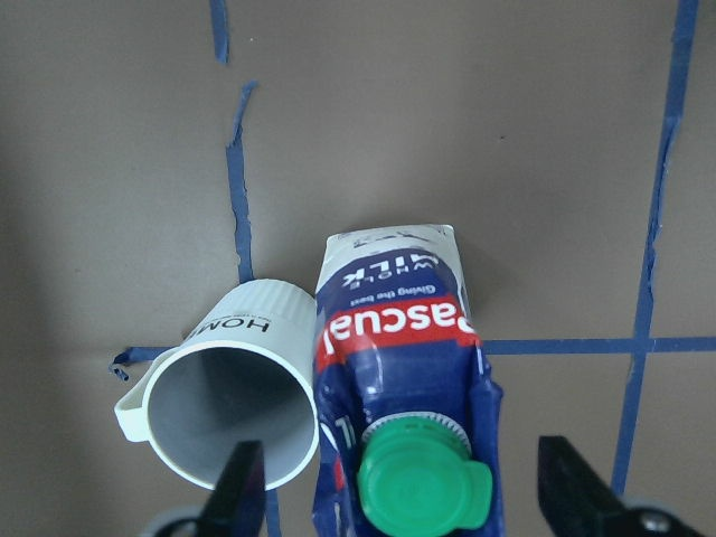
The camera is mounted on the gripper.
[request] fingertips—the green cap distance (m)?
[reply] 0.024 m
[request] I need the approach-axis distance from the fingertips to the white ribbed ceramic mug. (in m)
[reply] 0.148 m
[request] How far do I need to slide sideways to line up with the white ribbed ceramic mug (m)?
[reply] left: 0.090 m
